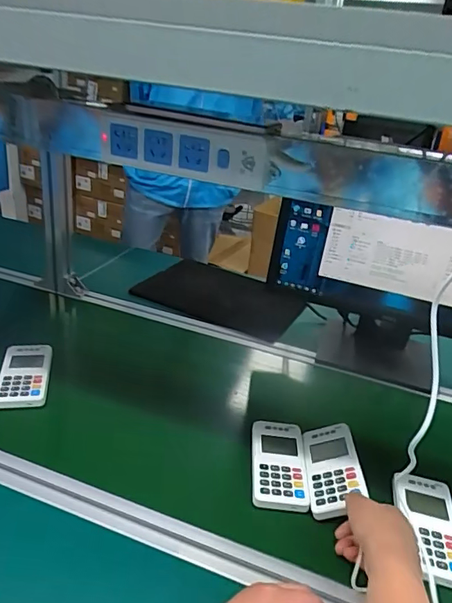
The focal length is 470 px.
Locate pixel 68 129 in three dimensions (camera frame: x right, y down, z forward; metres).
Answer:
(-0.191, -0.209, 0.566)

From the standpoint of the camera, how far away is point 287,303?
104.4 cm

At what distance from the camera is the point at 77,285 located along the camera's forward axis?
1.007 m

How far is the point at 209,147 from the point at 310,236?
1.353 feet

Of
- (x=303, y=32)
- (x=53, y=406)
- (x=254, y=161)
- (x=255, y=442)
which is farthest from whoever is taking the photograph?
(x=53, y=406)

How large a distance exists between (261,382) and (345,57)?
2.188ft

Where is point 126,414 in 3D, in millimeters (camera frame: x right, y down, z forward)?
(-155, 175, 723)

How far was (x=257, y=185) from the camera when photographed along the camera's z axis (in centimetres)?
49.7

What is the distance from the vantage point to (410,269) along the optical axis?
0.836 metres

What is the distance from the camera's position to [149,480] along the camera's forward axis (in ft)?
2.343

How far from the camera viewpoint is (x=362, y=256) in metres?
0.843

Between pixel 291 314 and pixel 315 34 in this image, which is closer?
pixel 315 34

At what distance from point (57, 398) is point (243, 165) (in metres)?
0.482

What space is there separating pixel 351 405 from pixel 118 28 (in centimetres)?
75.3

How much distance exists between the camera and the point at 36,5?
1.213 feet

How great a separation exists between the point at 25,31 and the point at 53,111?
0.509 ft

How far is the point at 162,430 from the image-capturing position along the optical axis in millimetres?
714

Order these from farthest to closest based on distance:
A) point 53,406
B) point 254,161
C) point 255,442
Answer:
point 53,406, point 255,442, point 254,161

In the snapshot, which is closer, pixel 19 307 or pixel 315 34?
pixel 315 34

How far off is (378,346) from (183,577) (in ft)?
2.119

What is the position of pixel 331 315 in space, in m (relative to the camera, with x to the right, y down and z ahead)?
(0.233, 0.031, 1.031)

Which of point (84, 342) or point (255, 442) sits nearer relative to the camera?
point (255, 442)

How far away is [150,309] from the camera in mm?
999
